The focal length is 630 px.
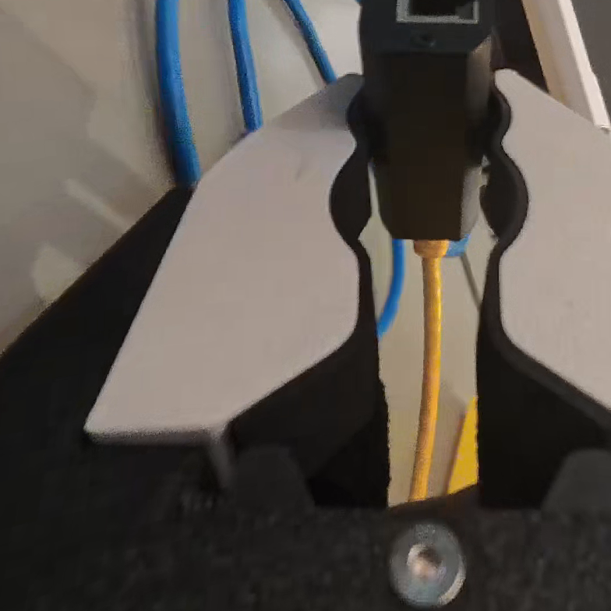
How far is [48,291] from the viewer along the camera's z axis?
141 millimetres

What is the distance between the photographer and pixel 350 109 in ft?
0.353

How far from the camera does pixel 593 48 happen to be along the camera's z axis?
38.5 centimetres

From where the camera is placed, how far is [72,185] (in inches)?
5.86

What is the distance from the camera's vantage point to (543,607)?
0.172 feet

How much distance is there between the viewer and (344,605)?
0.055 m

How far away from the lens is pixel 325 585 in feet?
0.185

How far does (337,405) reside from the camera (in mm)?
78

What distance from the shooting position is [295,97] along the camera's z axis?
267 millimetres
